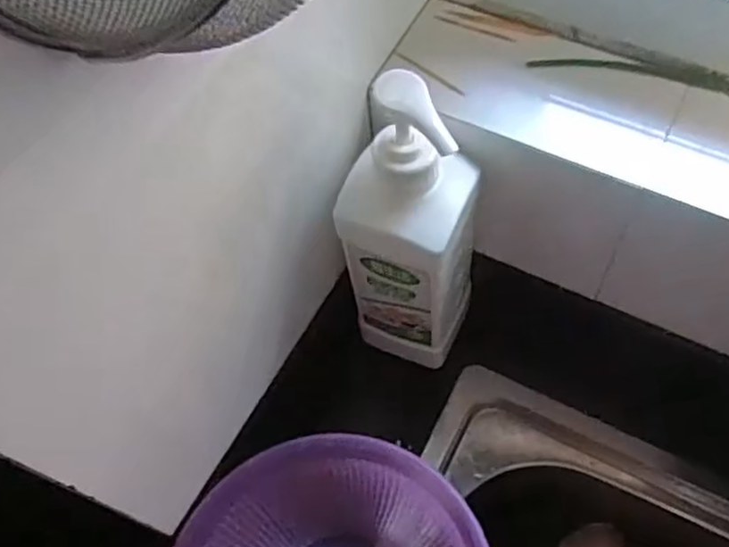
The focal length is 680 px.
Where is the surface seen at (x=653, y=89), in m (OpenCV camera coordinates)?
(0.182, -0.116, 0.415)

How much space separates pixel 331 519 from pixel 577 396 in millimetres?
219

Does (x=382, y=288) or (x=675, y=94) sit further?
(x=382, y=288)

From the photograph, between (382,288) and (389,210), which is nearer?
(389,210)

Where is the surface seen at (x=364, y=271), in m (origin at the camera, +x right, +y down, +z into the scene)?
(0.001, -0.001, 0.469)

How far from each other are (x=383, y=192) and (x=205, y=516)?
243 millimetres

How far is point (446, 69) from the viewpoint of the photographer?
1.433 ft

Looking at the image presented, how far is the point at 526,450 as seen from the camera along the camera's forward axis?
1.798 feet

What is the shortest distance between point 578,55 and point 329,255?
0.710 ft

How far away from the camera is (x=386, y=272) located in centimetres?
45.6

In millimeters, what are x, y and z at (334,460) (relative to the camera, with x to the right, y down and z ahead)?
(-20, 129, 470)

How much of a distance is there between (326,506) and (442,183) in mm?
260

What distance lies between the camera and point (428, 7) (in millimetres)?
468

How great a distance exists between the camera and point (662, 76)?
0.418m

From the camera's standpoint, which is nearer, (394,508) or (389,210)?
(389,210)

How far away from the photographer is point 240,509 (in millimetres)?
471

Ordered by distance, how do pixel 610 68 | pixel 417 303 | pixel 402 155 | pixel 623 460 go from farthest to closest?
pixel 623 460, pixel 417 303, pixel 610 68, pixel 402 155

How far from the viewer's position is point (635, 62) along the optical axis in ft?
1.378

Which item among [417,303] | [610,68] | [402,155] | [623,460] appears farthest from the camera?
[623,460]

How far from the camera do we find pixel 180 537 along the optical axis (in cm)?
44.6

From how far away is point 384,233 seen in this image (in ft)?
1.361

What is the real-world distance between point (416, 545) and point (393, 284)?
0.653 feet

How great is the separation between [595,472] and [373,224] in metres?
0.292
